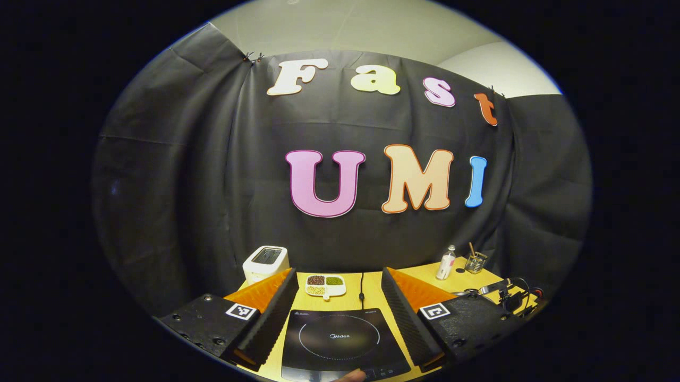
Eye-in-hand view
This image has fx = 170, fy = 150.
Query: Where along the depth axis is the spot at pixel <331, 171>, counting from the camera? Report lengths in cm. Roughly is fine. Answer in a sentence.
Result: The spot at pixel <331, 171> is at a depth of 64 cm.
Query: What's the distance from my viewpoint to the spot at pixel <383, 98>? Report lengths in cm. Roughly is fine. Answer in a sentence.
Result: The camera sees the spot at pixel <383, 98> at a depth of 60 cm.
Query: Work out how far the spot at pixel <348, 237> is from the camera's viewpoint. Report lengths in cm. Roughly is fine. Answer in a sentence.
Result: The estimated depth of the spot at pixel <348, 237> from the camera is 67 cm.
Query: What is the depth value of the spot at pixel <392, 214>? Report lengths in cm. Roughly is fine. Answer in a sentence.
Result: From the lens, the spot at pixel <392, 214> is about 66 cm away.
